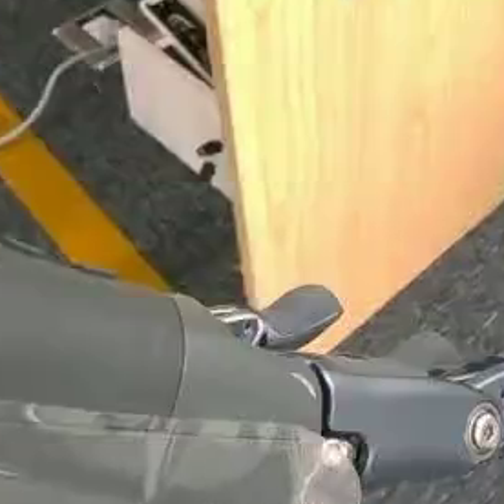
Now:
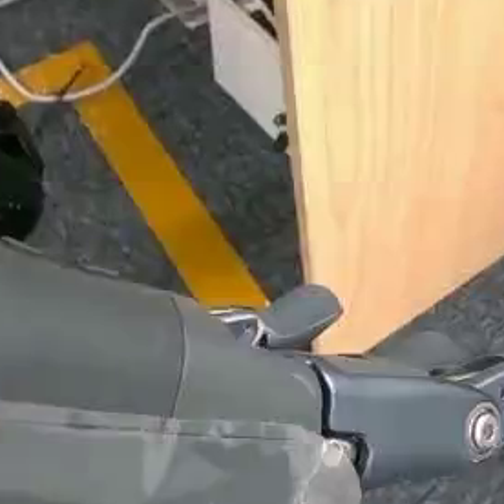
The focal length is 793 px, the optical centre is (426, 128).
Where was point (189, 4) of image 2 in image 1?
[95, 46]
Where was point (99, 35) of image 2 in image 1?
[4, 85]
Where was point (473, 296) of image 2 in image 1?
[410, 301]
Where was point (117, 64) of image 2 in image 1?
[27, 111]
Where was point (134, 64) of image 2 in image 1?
[44, 110]
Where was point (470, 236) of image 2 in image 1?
[401, 243]
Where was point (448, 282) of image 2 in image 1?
[384, 290]
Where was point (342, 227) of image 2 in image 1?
[281, 242]
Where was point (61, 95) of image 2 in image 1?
out of view
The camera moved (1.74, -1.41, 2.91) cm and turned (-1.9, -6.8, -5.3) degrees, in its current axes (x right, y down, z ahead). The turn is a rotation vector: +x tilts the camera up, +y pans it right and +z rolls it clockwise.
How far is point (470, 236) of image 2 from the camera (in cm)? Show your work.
Same point in image 1: (401, 243)
Lens distortion: small
Without the rotation = (401, 243) rotated by (1.9, 6.8, 5.3) degrees = (486, 218)
Parallax in y = 218 - 236 = -18 px
Pixels from centre = 218 - 128 = 90 px
Depth = (focal length × move down - pixels from centre × move ahead) / parallax = (793 × (-1.41) - 90 × 2.91) / (-18) = (-1118.13 - 261.9) / (-18) = -1380.03 / (-18) = 76.7 cm
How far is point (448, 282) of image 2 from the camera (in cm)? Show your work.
Same point in image 1: (384, 290)
Lens distortion: small
Without the rotation = (384, 290) rotated by (1.9, 6.8, 5.3) degrees = (465, 263)
Parallax in y = 263 - 282 = -19 px
Pixels from centre = 263 - 128 = 135 px
Depth = (focal length × move down - pixels from centre × move ahead) / parallax = (793 × (-1.41) - 135 × 2.91) / (-19) = (-1118.13 - 392.85) / (-19) = -1510.98 / (-19) = 79.5 cm
